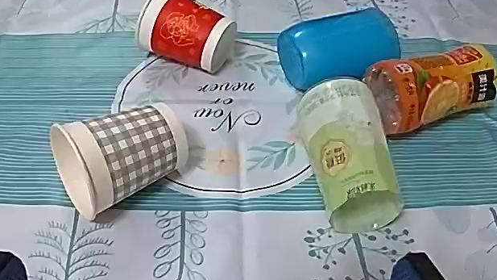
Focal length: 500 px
In image coordinates, must the grey checked paper cup seen at [113, 155] move up or down to reach the blue plastic cup seen at [337, 46]?
Answer:
up
Is the blue plastic cup seen at [337, 46] to the left or right of the grey checked paper cup seen at [113, 155] in the image?
Answer:
right
Direction check: does moving the green cup seen at [337, 119] to the grey checked paper cup seen at [113, 155] mean going left or right in the image?
Answer:
left
Would a person carrying the green cup seen at [337, 119] over to the red paper cup seen at [185, 31] have to move it toward the right or the left side of the photo?
Answer:
left
Direction in the image for moving the green cup seen at [337, 119] to the blue plastic cup seen at [337, 46]? Answer up or down.
Answer:
up
Is the grey checked paper cup seen at [113, 155] over 4 centimetres across? Reply YES or NO.
Answer:
YES.
with the red paper cup seen at [185, 31] as reference, is the green cup seen at [337, 119] up or down in the image
Answer:
down
